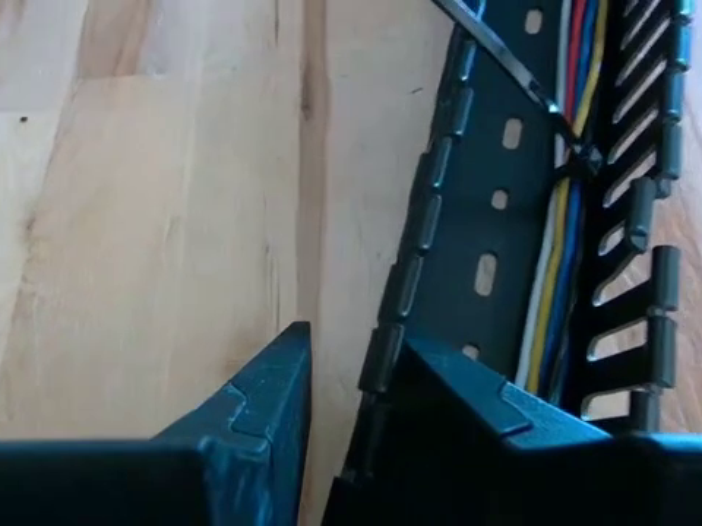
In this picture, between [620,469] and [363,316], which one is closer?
[620,469]

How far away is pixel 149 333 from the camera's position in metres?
0.14

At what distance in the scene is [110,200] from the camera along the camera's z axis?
0.15m

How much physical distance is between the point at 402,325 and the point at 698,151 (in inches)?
4.76

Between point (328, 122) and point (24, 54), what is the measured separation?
131 millimetres

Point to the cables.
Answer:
[559, 219]

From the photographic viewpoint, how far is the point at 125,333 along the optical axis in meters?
0.14

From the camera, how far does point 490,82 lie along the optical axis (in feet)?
0.50

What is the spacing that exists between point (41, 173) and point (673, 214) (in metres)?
0.21

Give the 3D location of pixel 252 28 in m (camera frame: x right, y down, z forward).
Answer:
(-0.039, -0.091, 0.180)

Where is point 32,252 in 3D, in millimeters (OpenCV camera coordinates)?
(-106, -4, 148)

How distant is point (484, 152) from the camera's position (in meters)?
0.14

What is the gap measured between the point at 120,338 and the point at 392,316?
86 millimetres

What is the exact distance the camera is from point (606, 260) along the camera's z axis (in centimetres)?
12.8

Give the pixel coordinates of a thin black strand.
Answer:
(509,66)

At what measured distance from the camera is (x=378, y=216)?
150mm

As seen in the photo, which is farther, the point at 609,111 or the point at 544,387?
the point at 609,111

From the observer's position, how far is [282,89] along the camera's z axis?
6.67 inches

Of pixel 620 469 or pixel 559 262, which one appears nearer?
pixel 620 469
